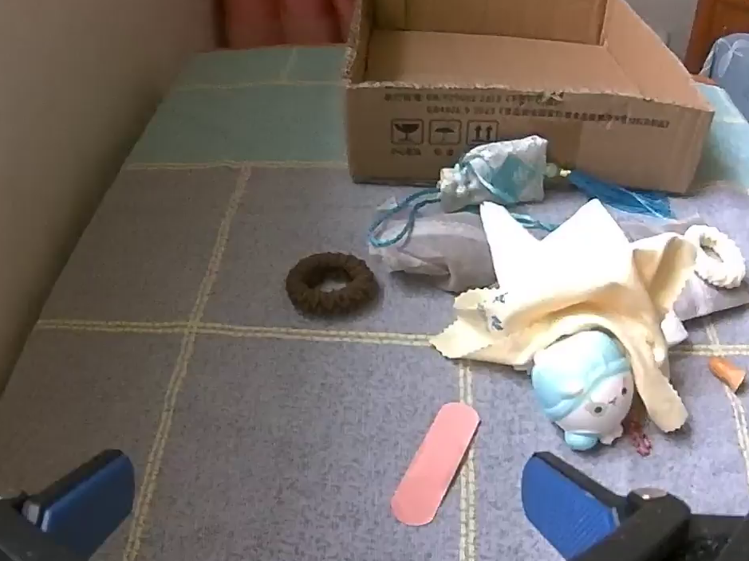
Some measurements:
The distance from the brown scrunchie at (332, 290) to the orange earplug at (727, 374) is 22cm.
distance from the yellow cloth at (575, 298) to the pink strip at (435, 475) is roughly 10cm
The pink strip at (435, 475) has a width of 2cm.
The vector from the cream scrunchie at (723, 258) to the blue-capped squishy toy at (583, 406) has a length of 17cm.
